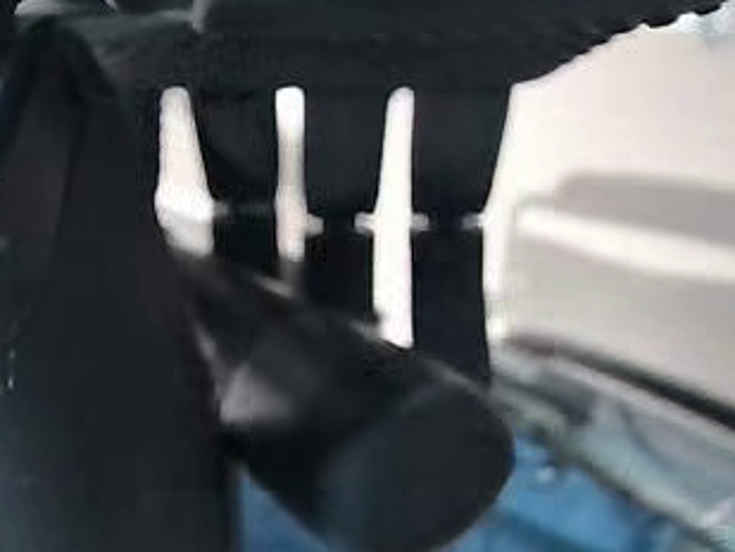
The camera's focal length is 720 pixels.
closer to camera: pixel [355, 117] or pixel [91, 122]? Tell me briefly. Looking at pixel [355, 117] and pixel [91, 122], what sits nearer the lens is pixel [91, 122].
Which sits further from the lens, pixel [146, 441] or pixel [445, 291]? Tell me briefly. Of pixel [445, 291] and pixel [146, 441], the one farther from the camera is pixel [445, 291].
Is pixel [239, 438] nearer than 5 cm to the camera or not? no
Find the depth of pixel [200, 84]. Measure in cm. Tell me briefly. Seen from the camera, pixel [200, 84] lies at a depth of 8.8 cm.
